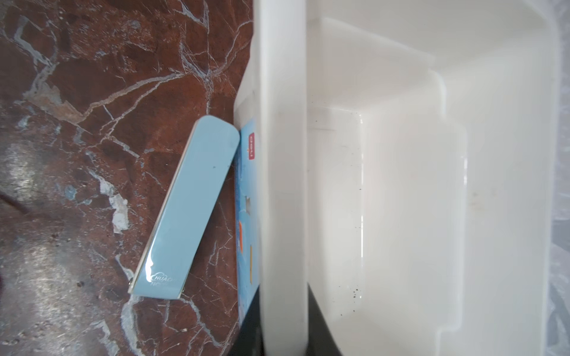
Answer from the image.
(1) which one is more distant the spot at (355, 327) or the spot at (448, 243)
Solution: The spot at (355, 327).
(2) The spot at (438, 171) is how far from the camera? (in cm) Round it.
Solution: Approx. 21cm.
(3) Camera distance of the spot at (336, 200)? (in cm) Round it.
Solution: Approx. 27cm.
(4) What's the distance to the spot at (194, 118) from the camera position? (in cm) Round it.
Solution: Approx. 20cm.
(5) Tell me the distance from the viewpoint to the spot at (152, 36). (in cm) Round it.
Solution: Approx. 18cm.
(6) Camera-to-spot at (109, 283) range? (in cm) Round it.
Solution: Approx. 18cm.
